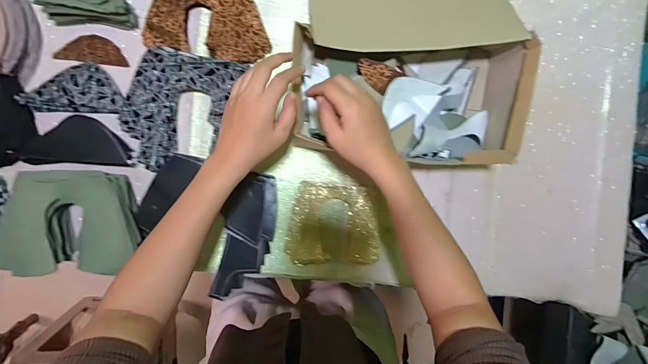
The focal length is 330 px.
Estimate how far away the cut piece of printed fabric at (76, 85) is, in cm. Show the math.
Edges: (16, 95), (123, 98)
True size ≈ 16.2 cm
Apparent size = √((123 - 16)² + (98 - 95)²) = 107 px
Distance = focal length × true size / apparent size = 330 × 16.2 / 107 = 50.0 cm
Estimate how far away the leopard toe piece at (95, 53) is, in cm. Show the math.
Edges: (52, 55), (129, 64)
True size ≈ 12.1 cm
Apparent size = √((129 - 52)² + (64 - 55)²) = 78 px
Distance = focal length × true size / apparent size = 330 × 12.1 / 78 = 51.2 cm
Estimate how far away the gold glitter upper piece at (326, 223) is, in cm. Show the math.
Edges: (286, 236), (379, 236)
True size ≈ 15.6 cm
Apparent size = 379 - 286 = 93 px
Distance = focal length × true size / apparent size = 330 × 15.6 / 93 = 55.4 cm
